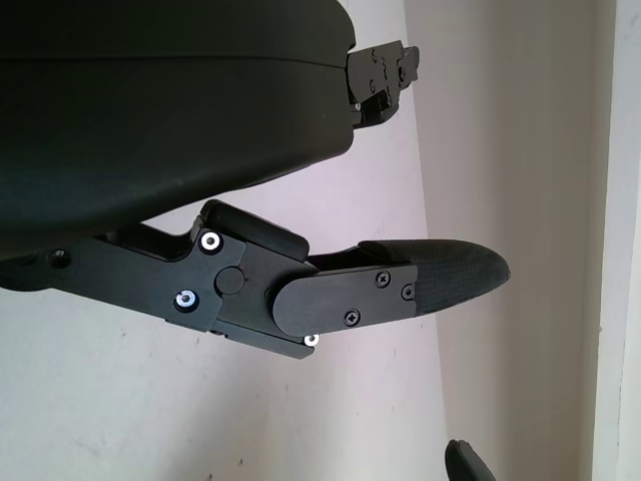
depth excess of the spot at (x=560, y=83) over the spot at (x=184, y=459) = 126 mm
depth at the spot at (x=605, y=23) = 258 mm
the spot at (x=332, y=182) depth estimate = 240 mm
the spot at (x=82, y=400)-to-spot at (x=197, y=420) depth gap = 35 mm
